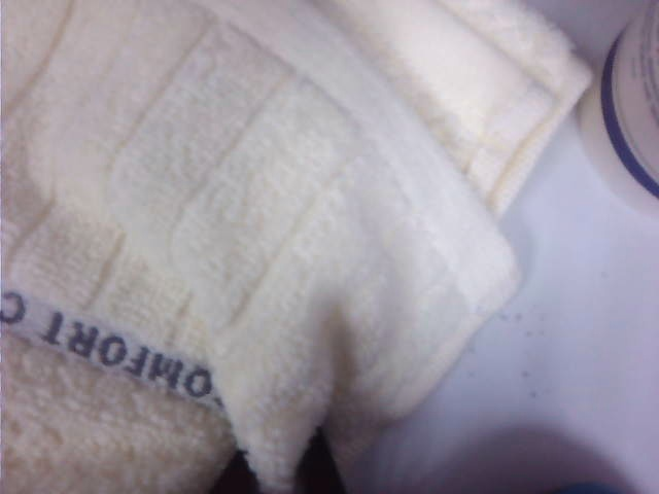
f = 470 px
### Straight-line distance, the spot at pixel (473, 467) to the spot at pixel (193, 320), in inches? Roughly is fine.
3 inches

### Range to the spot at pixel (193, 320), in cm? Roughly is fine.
10 centimetres

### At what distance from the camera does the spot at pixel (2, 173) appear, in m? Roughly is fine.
0.10 metres

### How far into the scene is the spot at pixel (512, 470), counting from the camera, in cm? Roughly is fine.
12 centimetres

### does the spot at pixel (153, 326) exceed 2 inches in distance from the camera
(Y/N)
Y

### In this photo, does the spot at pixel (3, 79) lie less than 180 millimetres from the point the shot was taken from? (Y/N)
Y

